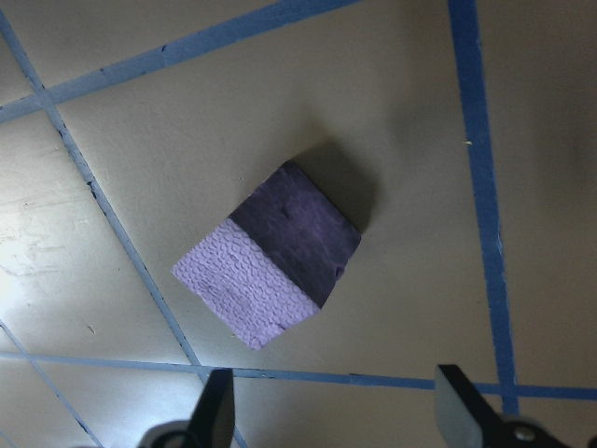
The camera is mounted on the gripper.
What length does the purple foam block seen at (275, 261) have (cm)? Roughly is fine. 8cm
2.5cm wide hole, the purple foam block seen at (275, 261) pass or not no
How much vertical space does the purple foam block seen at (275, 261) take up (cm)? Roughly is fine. 7cm
